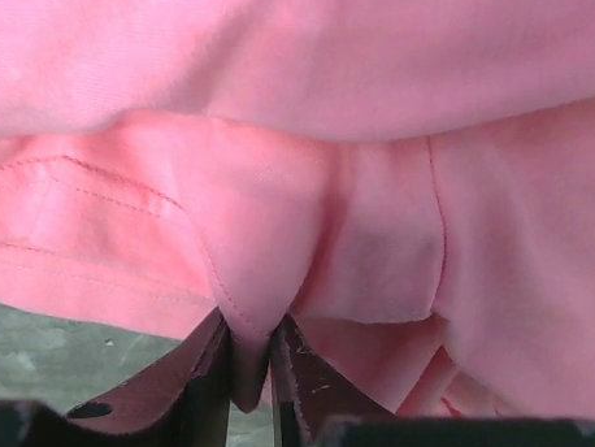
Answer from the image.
> How far into the scene is the cloth at (287,99), counting from the camera, in cm?
It's about 10.7 cm away.
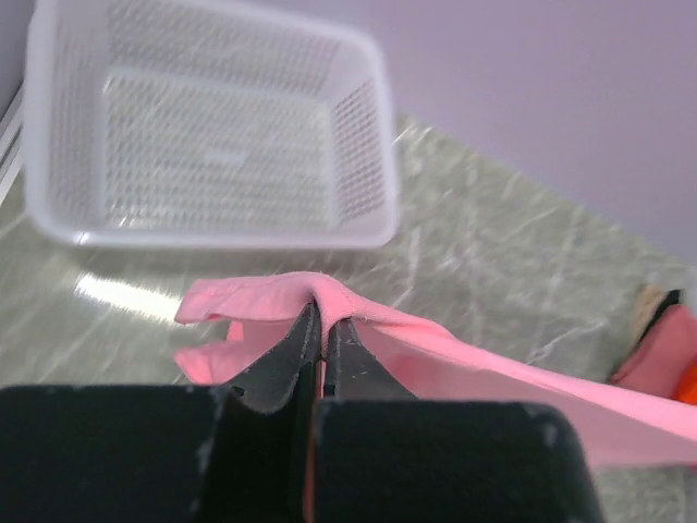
> How far into the scene is point (416,488), counting from the camera, in cm?
It's about 3.0 cm away.
